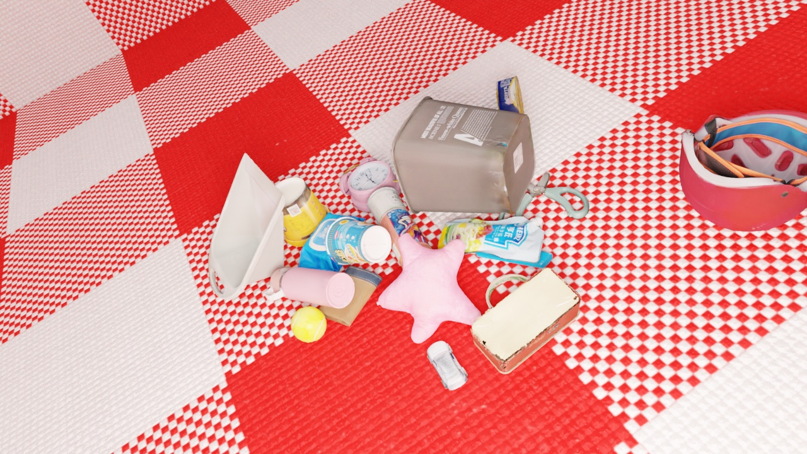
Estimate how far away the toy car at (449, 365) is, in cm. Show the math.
Opposite edges: (433, 343), (460, 387)
Real size parallel to the image plane ≈ 8.3 cm
Apparent size = √((460 − 433)² + (387 − 343)²) = 52 px
Focal length ≈ 580 px
Depth = focal length × real size / apparent size = 580 × 8.3 / 52 = 92.6 cm
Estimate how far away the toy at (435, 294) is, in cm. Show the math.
Opposite edges: (414, 239), (414, 342)
Real size parallel to the image plane ≈ 18.1 cm
Apparent size = 342 − 239 = 103 px
Depth = focal length × real size / apparent size = 580 × 18.1 / 103 = 101.9 cm
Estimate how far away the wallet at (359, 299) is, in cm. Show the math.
Opposite edges: (367, 269), (331, 320)
Real size parallel to the image plane ≈ 11.8 cm
Apparent size = √((367 − 331)² + (320 − 269)²) = 62 px
Depth = focal length × real size / apparent size = 580 × 11.8 / 62 = 110.4 cm
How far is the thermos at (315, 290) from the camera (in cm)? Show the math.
Opposite edges: (269, 281), (354, 292)
Real size parallel to the image plane ≈ 16.3 cm
Apparent size = √((354 − 269)² + (292 − 281)²) = 86 px
Depth = focal length × real size / apparent size = 580 × 16.3 / 86 = 109.9 cm
